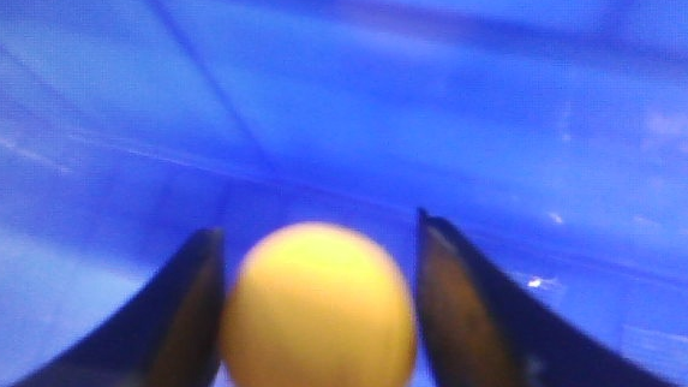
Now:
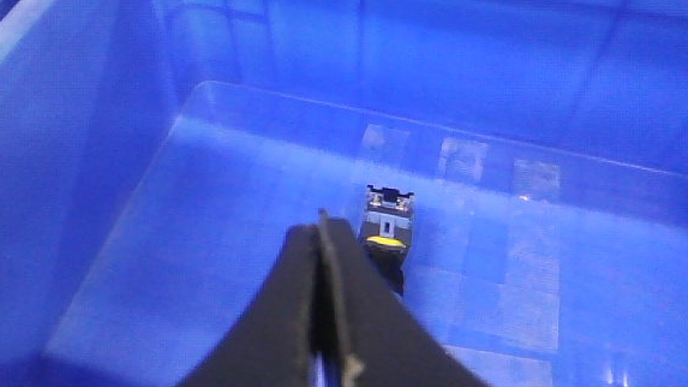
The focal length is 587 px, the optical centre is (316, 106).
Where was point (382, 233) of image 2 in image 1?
out of view
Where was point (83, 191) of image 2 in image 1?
out of view
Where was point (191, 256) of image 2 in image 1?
out of view
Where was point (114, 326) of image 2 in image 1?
out of view
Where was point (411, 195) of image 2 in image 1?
out of view
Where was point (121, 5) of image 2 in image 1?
out of view
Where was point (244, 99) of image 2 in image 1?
[52, 162]
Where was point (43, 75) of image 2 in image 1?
out of view
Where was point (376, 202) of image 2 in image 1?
out of view
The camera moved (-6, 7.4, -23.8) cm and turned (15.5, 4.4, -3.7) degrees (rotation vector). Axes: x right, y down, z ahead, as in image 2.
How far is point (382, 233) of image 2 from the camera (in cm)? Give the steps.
Match in image 1: out of view, so can't triangulate
Estimated depth ≈ 32.7 cm
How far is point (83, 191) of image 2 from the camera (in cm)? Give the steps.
Match in image 1: out of view, so can't triangulate
Estimated depth ≈ 33.0 cm
